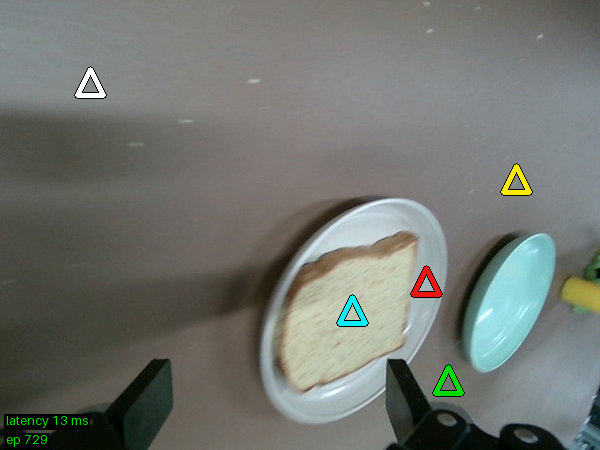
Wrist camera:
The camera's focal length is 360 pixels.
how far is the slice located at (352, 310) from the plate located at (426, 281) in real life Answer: around 9.9 centimeters
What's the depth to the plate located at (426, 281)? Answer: around 35.5 centimeters
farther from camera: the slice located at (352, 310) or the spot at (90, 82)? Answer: the slice located at (352, 310)
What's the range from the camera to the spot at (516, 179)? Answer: around 44.8 centimeters
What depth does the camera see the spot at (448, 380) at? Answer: around 50.4 centimeters
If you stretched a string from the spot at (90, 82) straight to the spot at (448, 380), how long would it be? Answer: around 53.2 centimeters
